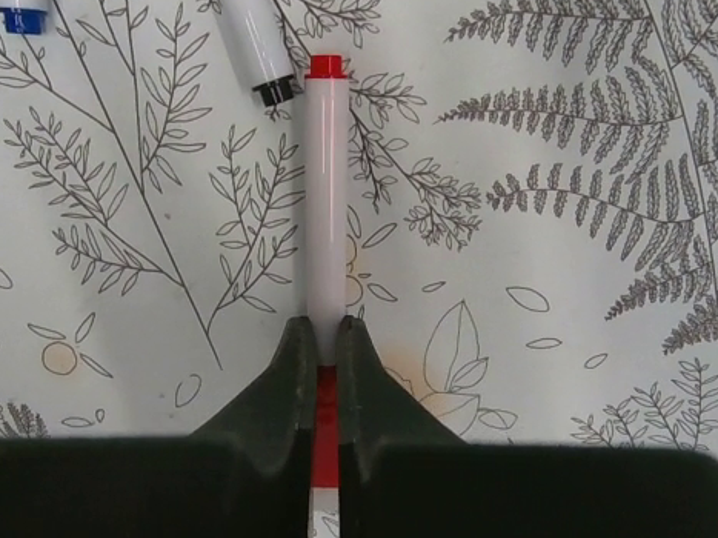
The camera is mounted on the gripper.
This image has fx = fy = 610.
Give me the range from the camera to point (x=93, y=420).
~158 mm.
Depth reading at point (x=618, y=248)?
~152 mm.
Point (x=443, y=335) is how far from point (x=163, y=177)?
~80 mm.
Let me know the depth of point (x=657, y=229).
~151 mm.
